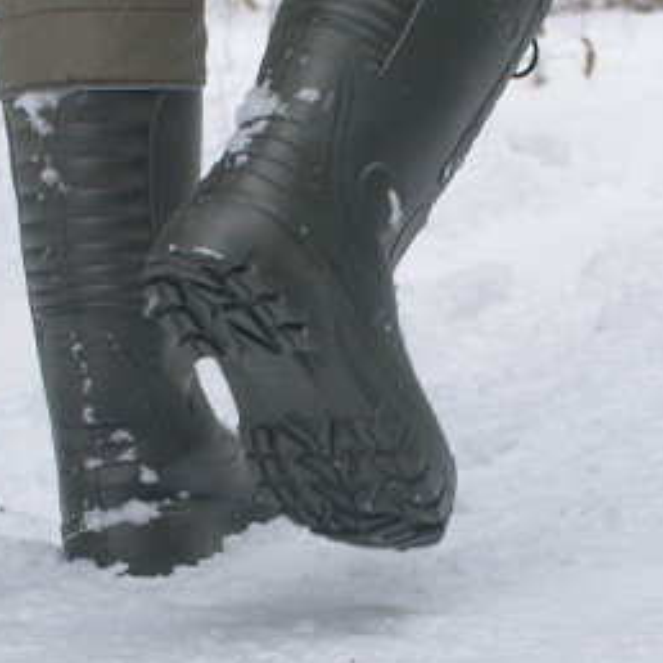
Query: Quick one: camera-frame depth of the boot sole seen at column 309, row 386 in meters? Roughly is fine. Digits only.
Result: 1.8
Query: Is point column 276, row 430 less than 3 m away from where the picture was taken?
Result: yes
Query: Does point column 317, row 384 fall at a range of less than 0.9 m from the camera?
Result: no
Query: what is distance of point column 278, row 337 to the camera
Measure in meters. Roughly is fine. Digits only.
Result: 1.7
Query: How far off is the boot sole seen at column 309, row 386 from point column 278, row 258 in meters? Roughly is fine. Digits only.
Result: 0.1
